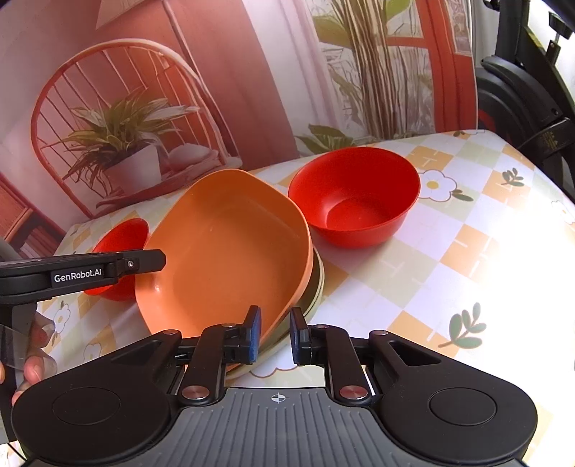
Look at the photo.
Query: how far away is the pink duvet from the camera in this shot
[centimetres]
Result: Not in the image.
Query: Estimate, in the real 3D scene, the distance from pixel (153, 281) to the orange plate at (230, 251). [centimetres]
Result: ~7.0 centimetres.
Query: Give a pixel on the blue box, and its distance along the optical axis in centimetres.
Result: No blue box in view.
